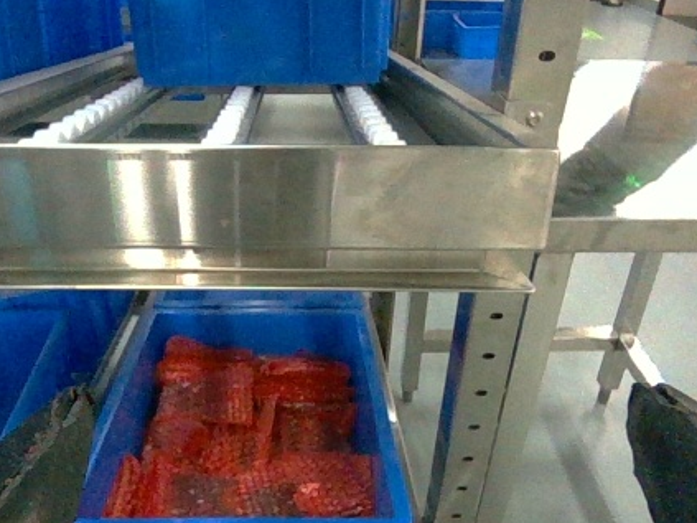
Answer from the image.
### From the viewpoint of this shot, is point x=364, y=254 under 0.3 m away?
nope

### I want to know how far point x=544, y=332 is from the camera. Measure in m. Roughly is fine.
approx. 0.71 m

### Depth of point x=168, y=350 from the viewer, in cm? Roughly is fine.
approx. 101 cm

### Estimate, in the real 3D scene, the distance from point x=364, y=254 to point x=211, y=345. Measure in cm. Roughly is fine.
approx. 66 cm

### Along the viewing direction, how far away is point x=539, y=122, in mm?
approx. 547 mm

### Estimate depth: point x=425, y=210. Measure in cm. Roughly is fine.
approx. 44 cm

